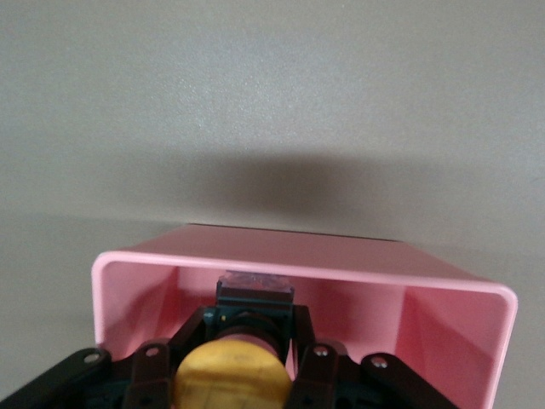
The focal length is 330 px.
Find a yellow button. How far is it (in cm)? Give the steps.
Position in the image: (232, 378)
Edges: (176, 372), (286, 372)
Size in the image = 286 − 176 = 110 px
True size ≈ 3.4 cm
Distance from the camera = focal length × true size ÷ size in the image = 330 × 3.4 ÷ 110 = 10.2 cm
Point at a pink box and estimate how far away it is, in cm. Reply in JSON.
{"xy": [289, 255], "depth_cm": 13.1}
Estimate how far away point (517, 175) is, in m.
0.17
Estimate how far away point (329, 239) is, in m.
0.17
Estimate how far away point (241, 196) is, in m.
0.18
